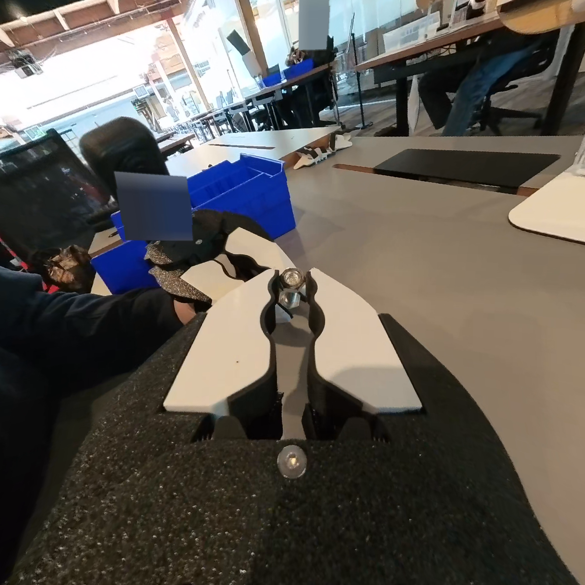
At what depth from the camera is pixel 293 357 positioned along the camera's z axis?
229 mm

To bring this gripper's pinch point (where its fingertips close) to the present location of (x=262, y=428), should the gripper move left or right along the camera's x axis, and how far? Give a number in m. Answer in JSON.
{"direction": "left", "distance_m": 0.023}

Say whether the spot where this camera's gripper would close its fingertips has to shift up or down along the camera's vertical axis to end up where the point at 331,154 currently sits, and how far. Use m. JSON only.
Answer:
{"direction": "up", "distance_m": 0.355}

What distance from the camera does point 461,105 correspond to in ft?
5.07

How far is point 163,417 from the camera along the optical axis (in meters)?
0.06

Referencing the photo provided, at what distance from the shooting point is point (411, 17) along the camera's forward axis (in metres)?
3.37

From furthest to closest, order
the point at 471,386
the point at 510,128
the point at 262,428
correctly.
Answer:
the point at 510,128, the point at 262,428, the point at 471,386

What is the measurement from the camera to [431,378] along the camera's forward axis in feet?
0.23

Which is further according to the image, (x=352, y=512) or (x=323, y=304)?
(x=323, y=304)

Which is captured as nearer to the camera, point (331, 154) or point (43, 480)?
point (43, 480)

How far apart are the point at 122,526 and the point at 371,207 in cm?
41.6

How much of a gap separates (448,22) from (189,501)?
2.38 meters

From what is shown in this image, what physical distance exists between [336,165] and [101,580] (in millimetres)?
659

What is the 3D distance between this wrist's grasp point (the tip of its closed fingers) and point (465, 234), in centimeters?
24.4

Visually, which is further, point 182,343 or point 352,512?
point 182,343

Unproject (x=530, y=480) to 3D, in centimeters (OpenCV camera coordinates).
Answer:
(12.5, 9.9, 12.9)

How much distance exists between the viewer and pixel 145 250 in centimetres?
32.2

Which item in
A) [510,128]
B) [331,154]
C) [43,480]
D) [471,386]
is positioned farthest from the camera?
[510,128]

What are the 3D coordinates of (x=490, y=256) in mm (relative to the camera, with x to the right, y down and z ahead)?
(197, -36, 244)

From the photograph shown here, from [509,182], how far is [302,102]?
3.50 meters

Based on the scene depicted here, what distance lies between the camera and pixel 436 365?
7.3 cm

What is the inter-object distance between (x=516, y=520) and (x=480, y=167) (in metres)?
0.47

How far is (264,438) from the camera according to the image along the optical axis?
0.607ft

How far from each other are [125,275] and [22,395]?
158 mm

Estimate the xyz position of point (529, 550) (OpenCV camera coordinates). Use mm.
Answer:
(39, 43, 41)

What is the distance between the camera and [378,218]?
0.36 m

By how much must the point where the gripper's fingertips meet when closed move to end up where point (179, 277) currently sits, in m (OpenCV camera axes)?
(-0.088, -0.001, 0.048)
